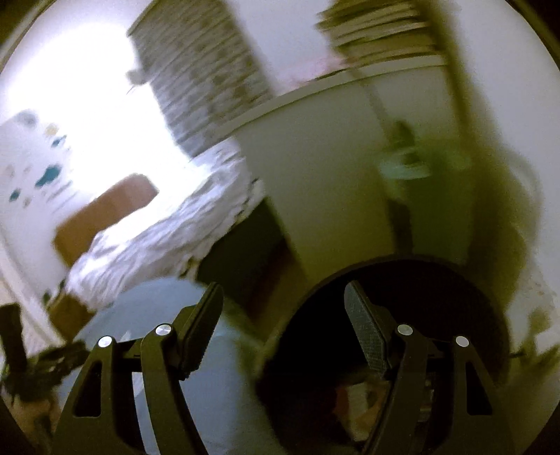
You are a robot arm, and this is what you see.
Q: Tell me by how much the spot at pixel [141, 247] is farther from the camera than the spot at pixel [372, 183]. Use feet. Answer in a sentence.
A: Depth-wise, the spot at pixel [141, 247] exceeds the spot at pixel [372, 183] by 2.3 ft.
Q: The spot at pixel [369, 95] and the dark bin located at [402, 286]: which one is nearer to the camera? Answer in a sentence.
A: Looking at the spot at pixel [369, 95] and the dark bin located at [402, 286], the camera sits closer to the dark bin located at [402, 286].
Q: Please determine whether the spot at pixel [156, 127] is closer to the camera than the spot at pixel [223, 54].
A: no
